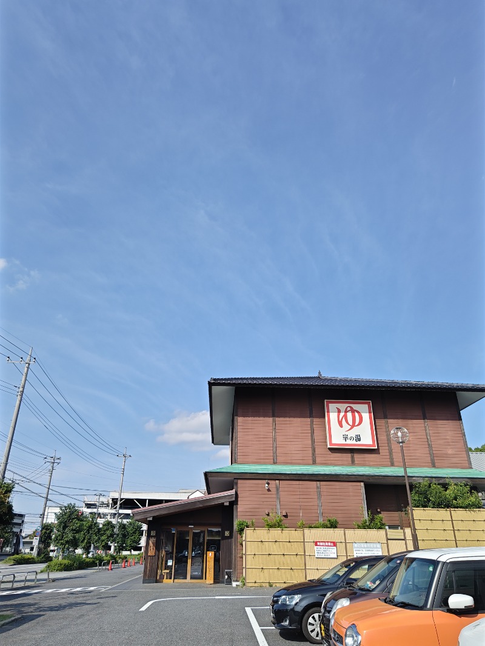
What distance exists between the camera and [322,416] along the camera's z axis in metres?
22.2

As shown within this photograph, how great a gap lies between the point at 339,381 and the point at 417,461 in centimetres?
602

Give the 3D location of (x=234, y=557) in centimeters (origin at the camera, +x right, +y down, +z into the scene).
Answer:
(-37, 1049, 1883)

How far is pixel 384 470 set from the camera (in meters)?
20.4

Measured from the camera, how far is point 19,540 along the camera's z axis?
72125 millimetres

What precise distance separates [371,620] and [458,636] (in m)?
0.90

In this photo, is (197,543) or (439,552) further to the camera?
(197,543)

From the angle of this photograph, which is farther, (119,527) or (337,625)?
(119,527)

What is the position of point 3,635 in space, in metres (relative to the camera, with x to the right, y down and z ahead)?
(-5.39, 7.04, 9.48)

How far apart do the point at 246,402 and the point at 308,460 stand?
4.30 meters

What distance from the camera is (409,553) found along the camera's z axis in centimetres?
604

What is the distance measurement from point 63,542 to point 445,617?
4936 cm

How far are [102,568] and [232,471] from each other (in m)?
30.9

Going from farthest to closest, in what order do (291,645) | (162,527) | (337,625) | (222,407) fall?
(222,407) > (162,527) > (291,645) > (337,625)

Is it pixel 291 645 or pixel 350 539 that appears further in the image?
pixel 350 539

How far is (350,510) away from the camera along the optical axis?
63.9ft

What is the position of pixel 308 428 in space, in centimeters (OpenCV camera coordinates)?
(344, 549, 2181)

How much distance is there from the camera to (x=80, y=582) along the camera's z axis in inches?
931

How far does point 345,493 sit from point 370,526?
5.68 feet

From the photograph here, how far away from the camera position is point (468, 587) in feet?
15.9

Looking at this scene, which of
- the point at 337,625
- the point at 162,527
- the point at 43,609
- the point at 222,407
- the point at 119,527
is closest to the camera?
the point at 337,625

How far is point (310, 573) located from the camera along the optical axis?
17.0 metres

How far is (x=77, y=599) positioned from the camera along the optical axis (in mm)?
15117
